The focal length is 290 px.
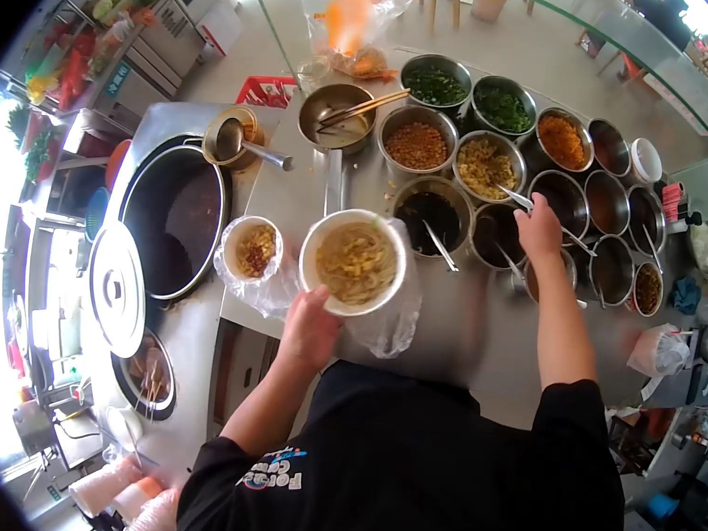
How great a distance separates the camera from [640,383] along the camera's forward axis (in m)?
0.463

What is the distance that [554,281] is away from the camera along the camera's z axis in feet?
1.133

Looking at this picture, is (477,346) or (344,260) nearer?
(344,260)

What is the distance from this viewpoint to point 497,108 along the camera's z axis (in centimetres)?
51.6

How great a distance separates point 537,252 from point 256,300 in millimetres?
493

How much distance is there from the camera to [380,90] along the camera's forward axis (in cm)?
63.3

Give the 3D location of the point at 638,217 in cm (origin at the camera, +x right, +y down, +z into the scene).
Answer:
(73.3, -13.5, 46.8)

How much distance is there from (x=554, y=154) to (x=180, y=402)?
118.7 cm

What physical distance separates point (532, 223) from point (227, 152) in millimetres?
698

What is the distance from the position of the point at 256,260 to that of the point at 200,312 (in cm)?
26.3

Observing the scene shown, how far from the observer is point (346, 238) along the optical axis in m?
0.379

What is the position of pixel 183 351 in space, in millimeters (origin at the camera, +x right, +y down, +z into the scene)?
(-457, 220, 643)

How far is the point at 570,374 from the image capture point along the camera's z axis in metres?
0.288

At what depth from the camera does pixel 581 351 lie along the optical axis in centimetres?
29.1

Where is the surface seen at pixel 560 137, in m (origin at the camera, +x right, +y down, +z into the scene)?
(0.469, -0.305, 0.497)

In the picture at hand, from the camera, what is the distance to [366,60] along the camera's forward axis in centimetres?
56.4

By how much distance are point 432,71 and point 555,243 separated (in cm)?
46.4

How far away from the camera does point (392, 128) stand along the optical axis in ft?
1.853

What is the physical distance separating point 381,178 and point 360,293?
1.197 feet
